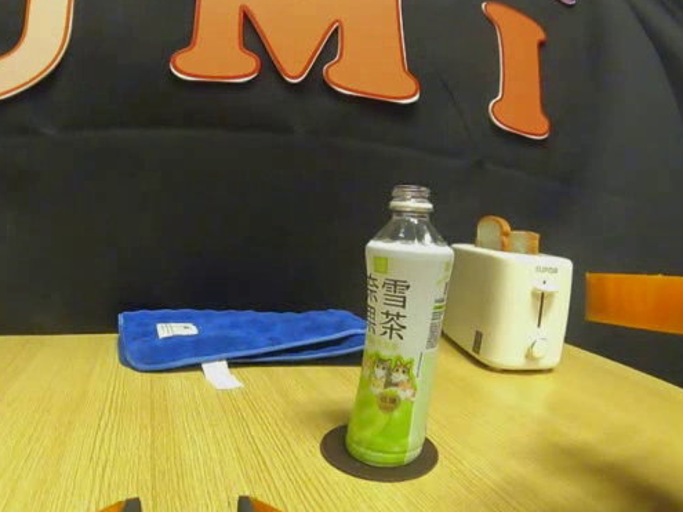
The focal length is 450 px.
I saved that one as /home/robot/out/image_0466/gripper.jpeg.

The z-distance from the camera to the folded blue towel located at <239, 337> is 517 mm.
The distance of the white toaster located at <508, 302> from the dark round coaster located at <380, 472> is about 309 mm.
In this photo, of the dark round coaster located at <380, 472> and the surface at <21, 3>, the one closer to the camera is the dark round coaster located at <380, 472>.
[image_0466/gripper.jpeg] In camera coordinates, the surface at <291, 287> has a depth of 618 mm.
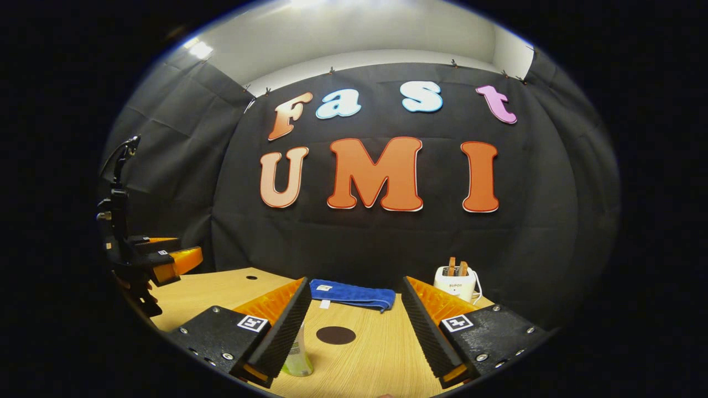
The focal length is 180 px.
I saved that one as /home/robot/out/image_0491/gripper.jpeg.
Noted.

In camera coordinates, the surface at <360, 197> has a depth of 588 mm.
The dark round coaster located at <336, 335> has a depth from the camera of 288 mm.
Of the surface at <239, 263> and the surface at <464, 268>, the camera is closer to the surface at <464, 268>.
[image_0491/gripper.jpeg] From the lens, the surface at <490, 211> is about 466 mm away.
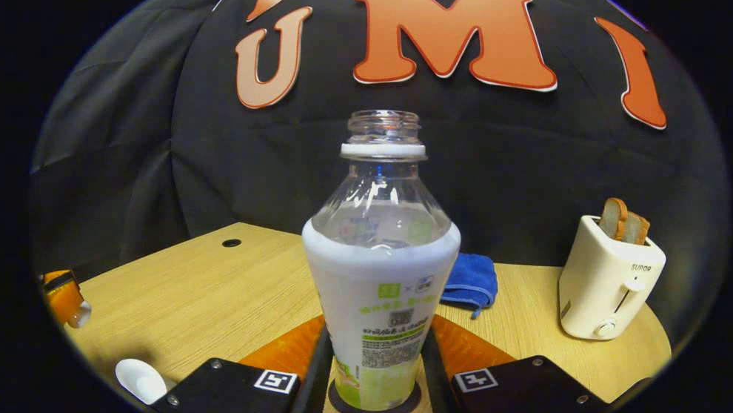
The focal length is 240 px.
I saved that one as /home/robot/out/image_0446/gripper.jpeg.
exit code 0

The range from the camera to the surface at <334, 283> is 73 mm.
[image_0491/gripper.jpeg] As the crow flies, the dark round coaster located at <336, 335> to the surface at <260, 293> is 307 mm.
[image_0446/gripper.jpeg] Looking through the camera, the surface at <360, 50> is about 327 mm away.
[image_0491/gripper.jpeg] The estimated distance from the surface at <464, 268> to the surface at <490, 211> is 252 mm.
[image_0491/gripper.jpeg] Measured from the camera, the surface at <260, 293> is 442 mm away.
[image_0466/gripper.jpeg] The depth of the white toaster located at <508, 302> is 513 mm.
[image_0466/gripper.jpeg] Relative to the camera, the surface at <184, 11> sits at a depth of 503 mm.
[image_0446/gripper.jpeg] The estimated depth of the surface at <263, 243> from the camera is 474 mm.
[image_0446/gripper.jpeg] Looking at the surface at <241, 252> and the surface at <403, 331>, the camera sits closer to the surface at <403, 331>.
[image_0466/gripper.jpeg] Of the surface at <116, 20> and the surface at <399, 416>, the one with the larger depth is the surface at <116, 20>.
